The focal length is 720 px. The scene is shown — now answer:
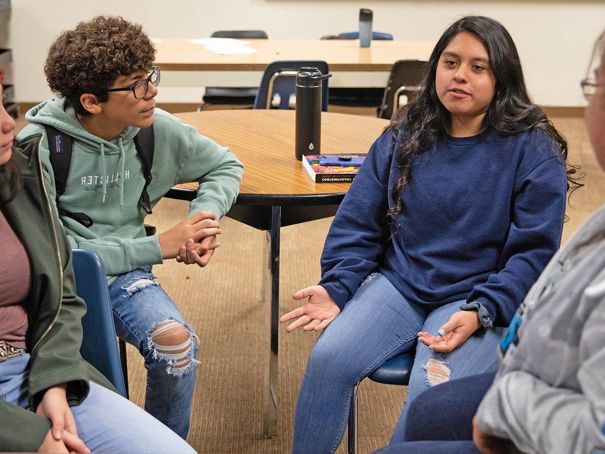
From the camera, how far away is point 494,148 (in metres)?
1.60

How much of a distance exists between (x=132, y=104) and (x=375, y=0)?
4.34 m

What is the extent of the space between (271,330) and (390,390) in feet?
1.67

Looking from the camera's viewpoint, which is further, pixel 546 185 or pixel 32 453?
pixel 546 185

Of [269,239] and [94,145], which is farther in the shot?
[269,239]

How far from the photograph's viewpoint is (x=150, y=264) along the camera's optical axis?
5.64 ft

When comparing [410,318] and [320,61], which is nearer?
[410,318]

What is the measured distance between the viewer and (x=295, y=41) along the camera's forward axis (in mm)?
4301

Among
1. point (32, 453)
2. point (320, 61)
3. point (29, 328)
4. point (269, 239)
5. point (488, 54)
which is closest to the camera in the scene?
point (32, 453)

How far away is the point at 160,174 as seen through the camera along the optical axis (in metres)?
1.78

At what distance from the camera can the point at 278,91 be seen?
3399mm

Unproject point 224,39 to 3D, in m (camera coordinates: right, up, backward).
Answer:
(-0.45, 1.07, -4.13)

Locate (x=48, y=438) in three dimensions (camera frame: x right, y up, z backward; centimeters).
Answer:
(-41, -34, -116)

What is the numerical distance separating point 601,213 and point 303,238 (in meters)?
2.72

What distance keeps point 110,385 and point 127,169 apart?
57 cm

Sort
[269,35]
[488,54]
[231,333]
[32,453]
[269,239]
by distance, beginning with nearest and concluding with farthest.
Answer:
1. [32,453]
2. [488,54]
3. [269,239]
4. [231,333]
5. [269,35]

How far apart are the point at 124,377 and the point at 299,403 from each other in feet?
1.57

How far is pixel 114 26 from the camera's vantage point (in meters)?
1.63

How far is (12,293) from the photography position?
129cm

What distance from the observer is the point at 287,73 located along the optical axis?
284cm

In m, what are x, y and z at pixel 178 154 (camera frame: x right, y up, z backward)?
(-0.31, 0.18, -1.81)

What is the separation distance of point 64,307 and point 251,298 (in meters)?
1.57

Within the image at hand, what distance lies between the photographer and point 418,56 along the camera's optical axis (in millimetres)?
3822
